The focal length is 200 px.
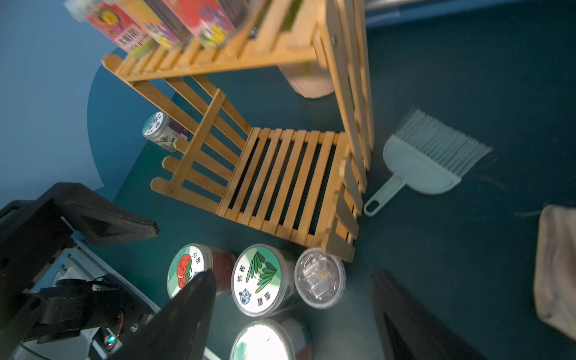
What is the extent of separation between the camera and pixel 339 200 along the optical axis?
0.215 meters

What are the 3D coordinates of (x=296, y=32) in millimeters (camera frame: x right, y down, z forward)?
(6, -90, 142)

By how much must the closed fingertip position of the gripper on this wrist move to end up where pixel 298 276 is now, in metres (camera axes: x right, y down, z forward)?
(0.014, 0.090, 0.189)

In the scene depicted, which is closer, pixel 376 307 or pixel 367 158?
pixel 376 307

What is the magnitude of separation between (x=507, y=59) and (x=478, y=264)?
339mm

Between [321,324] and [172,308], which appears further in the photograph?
[321,324]

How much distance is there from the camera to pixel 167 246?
0.481 meters

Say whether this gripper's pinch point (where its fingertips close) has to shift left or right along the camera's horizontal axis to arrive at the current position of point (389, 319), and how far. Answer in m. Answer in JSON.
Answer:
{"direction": "right", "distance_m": 0.041}

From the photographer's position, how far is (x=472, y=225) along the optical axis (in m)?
0.281

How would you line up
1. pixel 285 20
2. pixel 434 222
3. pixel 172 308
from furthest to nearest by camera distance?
pixel 434 222 → pixel 285 20 → pixel 172 308

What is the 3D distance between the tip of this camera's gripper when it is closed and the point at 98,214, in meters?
0.186

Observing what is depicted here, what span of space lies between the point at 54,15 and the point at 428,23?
931mm

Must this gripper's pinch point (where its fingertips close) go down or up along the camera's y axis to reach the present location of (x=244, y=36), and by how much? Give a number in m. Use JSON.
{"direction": "up", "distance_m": 0.156}

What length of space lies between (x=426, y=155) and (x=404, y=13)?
34.2 centimetres

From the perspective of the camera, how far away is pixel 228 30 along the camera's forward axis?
0.168 meters

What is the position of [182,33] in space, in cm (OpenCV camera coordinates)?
(-10.9, -12.9, 20.6)

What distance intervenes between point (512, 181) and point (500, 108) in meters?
0.121

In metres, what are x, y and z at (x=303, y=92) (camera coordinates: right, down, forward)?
(0.035, -0.169, 0.476)

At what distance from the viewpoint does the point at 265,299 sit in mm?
268

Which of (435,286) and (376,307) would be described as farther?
(435,286)

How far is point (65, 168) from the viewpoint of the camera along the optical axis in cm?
57.7

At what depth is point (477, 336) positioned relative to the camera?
238 mm

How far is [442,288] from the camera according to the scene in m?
0.267

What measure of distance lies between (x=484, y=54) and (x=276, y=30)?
1.452ft

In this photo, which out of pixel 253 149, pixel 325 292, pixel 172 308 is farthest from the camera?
pixel 253 149

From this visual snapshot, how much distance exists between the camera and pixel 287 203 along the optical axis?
39.7cm

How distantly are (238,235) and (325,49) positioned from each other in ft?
1.214
